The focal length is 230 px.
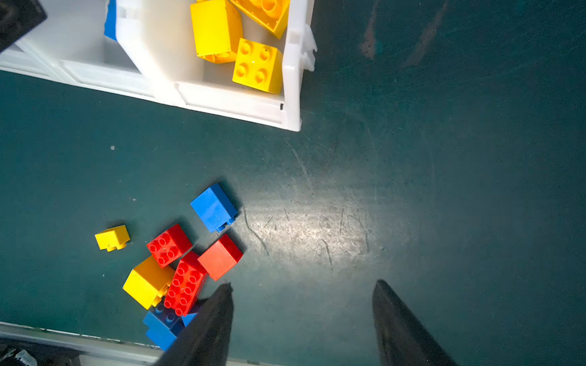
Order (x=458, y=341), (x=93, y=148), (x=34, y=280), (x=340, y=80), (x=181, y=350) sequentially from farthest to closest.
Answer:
1. (x=34, y=280)
2. (x=93, y=148)
3. (x=458, y=341)
4. (x=340, y=80)
5. (x=181, y=350)

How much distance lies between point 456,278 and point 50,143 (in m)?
0.491

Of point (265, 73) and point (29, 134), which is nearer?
point (265, 73)

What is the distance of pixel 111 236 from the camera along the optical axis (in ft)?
0.915

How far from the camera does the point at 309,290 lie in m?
0.258

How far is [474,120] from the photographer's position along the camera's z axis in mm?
192

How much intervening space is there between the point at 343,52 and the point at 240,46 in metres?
0.091

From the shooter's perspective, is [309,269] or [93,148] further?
[93,148]

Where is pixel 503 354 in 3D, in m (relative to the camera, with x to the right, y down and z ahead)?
(0.211, 0.160, 0.231)

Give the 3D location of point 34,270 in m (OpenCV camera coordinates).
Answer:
(-0.380, 0.119, 0.341)

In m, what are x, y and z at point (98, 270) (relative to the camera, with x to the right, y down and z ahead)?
(-0.265, 0.111, 0.316)

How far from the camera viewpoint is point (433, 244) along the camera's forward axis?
22.1 cm

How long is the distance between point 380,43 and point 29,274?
54.7cm

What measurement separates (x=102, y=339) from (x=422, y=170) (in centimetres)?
48.2

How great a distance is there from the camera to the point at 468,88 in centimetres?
18.8

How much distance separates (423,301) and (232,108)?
0.846ft

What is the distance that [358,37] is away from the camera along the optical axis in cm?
19.6

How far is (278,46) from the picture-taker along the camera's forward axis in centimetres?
20.9

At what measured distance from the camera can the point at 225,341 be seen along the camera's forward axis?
9.3 centimetres

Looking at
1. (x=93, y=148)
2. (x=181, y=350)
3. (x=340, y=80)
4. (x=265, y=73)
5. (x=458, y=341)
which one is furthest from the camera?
(x=93, y=148)

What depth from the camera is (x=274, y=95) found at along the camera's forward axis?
189 mm

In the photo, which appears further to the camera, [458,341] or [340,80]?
[458,341]

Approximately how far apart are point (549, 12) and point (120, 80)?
14.05 inches
